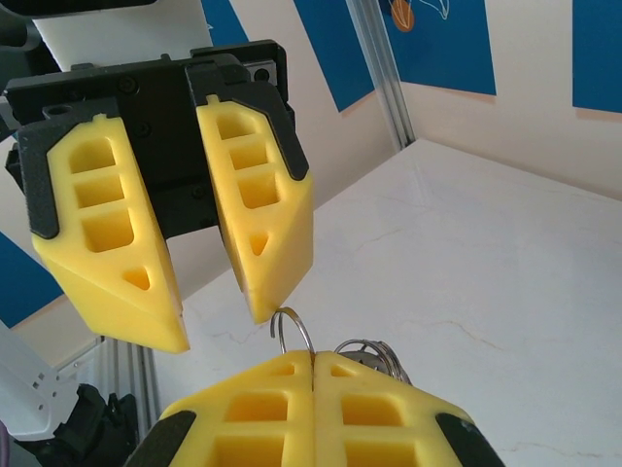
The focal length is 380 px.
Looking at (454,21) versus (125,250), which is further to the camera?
(454,21)

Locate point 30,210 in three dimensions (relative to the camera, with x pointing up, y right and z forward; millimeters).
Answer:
(5, -67, 90)

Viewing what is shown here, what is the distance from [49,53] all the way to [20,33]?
0.070 feet

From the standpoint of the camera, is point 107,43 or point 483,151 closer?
point 107,43

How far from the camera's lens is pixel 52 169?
97 mm

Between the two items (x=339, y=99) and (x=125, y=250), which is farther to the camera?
(x=339, y=99)

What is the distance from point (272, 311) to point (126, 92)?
86mm

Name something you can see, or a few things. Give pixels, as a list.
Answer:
- keyring (292, 334)

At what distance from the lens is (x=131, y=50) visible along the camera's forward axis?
13.5 centimetres

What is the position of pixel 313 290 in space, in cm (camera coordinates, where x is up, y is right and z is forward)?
(-9.5, 0.7, 63.8)

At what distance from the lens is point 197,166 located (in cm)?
14.8

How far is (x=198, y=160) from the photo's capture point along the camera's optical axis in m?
0.15

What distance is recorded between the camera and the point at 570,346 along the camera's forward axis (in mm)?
409

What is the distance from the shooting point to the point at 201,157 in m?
0.15

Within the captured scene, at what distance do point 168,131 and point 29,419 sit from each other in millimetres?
444

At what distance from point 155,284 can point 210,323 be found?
2.072ft

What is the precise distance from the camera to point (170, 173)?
0.14 metres

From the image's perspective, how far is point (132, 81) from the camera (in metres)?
0.12
